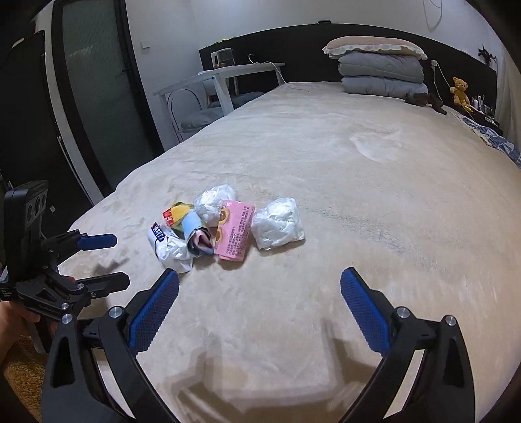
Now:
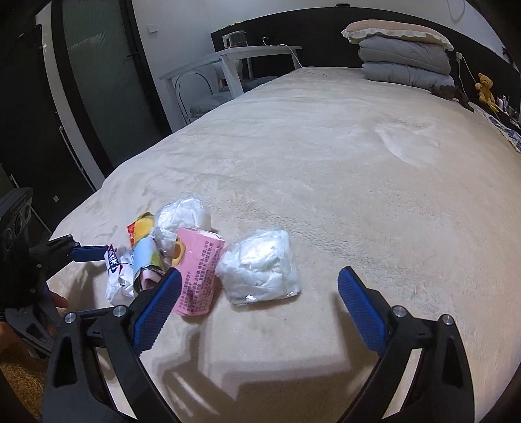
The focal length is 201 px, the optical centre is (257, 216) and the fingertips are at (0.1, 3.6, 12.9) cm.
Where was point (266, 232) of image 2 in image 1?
[282, 198]
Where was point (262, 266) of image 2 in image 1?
[283, 216]
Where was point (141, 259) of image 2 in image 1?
[191, 226]
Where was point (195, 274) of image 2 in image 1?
[238, 227]
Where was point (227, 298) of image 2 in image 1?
[256, 249]
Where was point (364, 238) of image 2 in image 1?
[342, 204]
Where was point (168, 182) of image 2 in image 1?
[192, 180]
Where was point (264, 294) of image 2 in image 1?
[284, 237]
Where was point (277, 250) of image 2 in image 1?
[290, 207]
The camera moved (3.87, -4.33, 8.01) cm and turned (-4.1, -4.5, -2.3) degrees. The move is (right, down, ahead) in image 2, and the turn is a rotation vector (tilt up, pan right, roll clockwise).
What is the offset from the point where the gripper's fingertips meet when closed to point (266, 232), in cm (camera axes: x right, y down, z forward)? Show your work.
In image 1: (282, 198)
Lens distortion: small
Without the rotation = (282, 198) rotated by (4.1, 4.5, 2.3) degrees = (300, 184)
Parallax in y = 184 - 232 = -48 px
Pixels from centre = 184 - 216 = -32 px
Depth = (focal length * move down - pixels from centre * move ahead) / parallax = (201 * (-4.33) - (-32) * 8.01) / (-48) = (-870.33 - (-256.32)) / (-48) = -614.01 / (-48) = 12.8 cm
Right of the camera = (x - centre x) * depth / focal length = (266 - 257) * 12.8 / 201 = 0.6 cm
Down from the camera = (y - centre y) * depth / focal length = (232 - 216) * 12.8 / 201 = 1.0 cm
Offset = (right, down, depth) - fingertips = (0.6, 1.0, 12.8) - (0.1, 3.6, 12.9) = (0.5, -2.6, -0.1) cm
Would closing now pinch that exact spot? no
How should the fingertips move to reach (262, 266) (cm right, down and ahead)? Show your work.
In image 1: (283, 216)
Lens distortion: small
Without the rotation = (283, 216) rotated by (4.1, 4.5, 2.3) degrees = (300, 203)
Parallax in y = 203 - 266 = -63 px
Pixels from centre = 203 - 216 = -13 px
Depth = (focal length * move down - pixels from centre * move ahead) / parallax = (201 * (-4.33) - (-13) * 8.01) / (-63) = (-870.33 - (-104.13)) / (-63) = -766.2 / (-63) = 12.2 cm
Right of the camera = (x - centre x) * depth / focal length = (262 - 257) * 12.2 / 201 = 0.3 cm
Down from the camera = (y - centre y) * depth / focal length = (266 - 216) * 12.2 / 201 = 3.0 cm
Offset = (right, down, depth) - fingertips = (0.3, 3.0, 12.2) - (0.1, 3.6, 12.9) = (0.2, -0.6, -0.7) cm
Would closing now pinch that exact spot? yes
